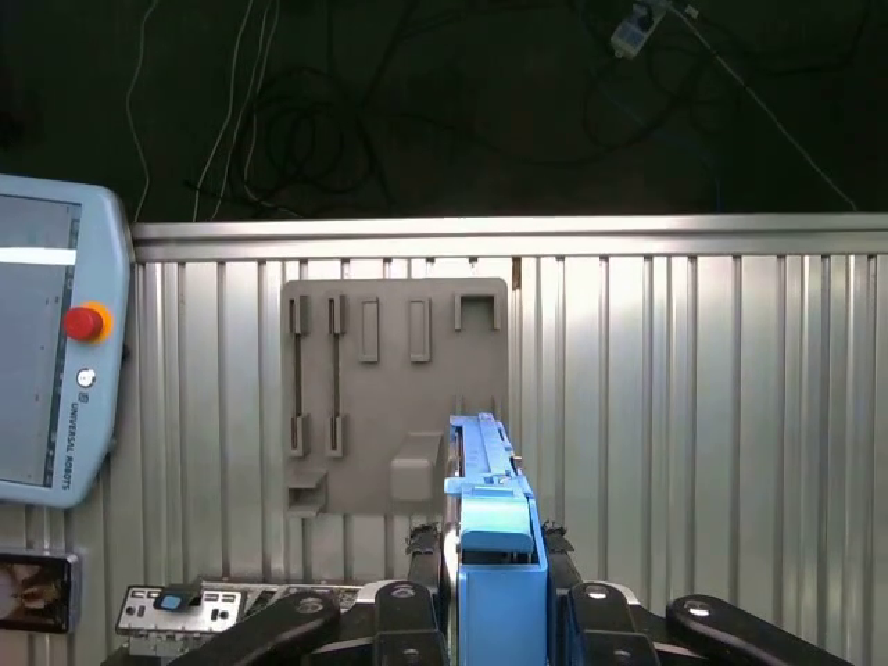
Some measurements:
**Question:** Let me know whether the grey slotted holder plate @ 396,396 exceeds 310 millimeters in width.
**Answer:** No

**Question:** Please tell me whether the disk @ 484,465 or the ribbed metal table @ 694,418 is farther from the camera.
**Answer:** ribbed metal table

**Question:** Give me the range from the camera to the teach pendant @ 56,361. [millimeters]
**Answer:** 493

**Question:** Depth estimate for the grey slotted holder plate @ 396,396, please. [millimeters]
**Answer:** 503

